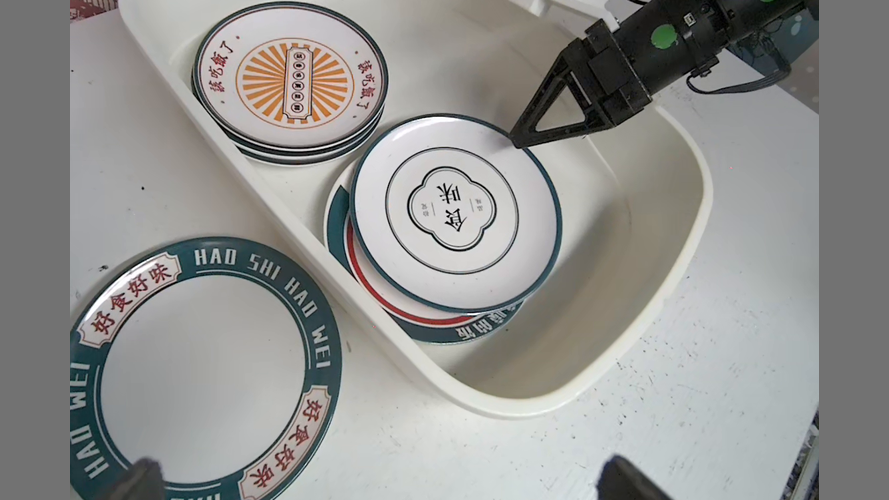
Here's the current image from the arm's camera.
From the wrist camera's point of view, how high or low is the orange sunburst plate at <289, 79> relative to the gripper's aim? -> Should be 7 mm up.
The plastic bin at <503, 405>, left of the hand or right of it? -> Should be right.
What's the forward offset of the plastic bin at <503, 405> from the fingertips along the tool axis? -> 114 mm or so.
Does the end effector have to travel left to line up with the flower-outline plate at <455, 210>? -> No
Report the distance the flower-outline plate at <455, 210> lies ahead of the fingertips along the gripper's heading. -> Roughly 294 mm.
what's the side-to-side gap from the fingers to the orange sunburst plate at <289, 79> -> From here, 81 mm left.
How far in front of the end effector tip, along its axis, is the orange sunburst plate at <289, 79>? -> Around 386 mm to go.
